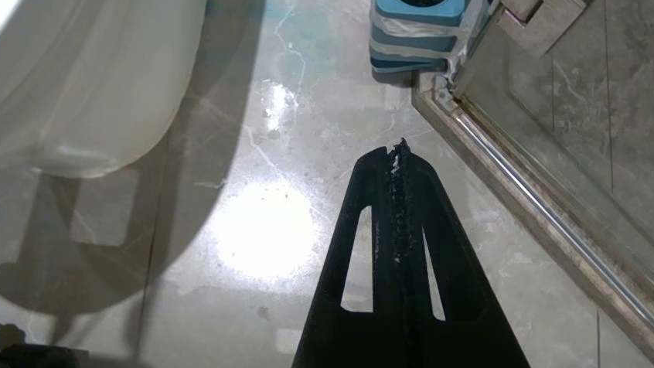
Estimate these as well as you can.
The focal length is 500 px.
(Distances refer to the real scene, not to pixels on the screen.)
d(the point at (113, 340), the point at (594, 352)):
58.0 centimeters
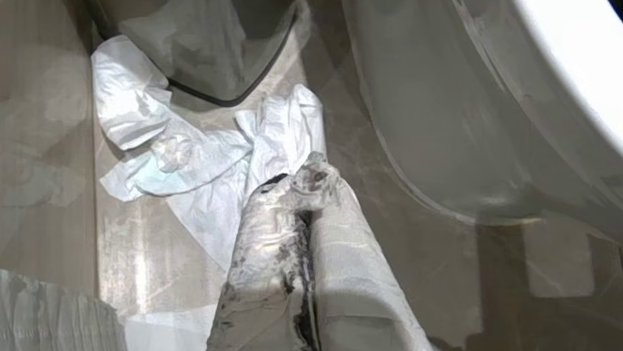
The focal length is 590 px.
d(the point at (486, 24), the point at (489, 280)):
52.3 centimeters
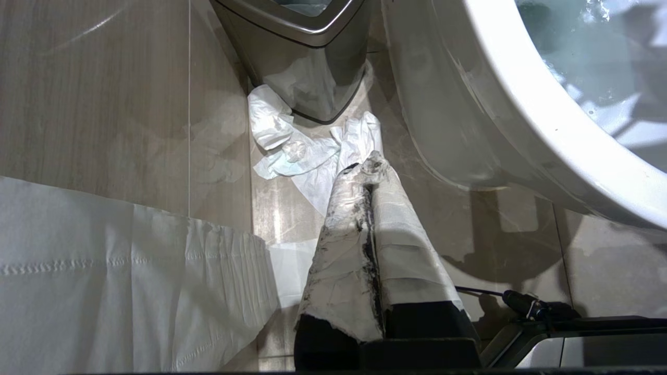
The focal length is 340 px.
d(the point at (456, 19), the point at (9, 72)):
31.2 centimeters
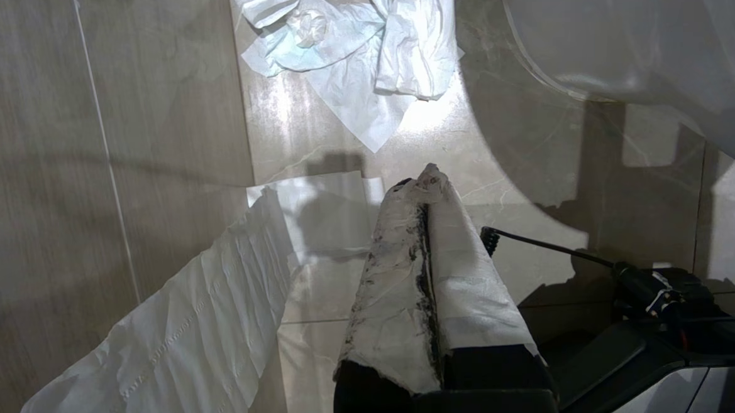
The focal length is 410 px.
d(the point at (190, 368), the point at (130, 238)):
15.4 centimeters
